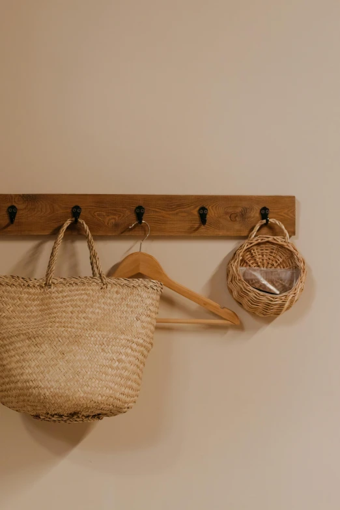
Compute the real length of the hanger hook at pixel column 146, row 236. 0.07 m
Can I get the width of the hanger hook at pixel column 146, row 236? 0.05 m
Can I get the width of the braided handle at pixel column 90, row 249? 0.15 m
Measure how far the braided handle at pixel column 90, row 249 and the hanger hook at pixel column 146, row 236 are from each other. 0.14 m
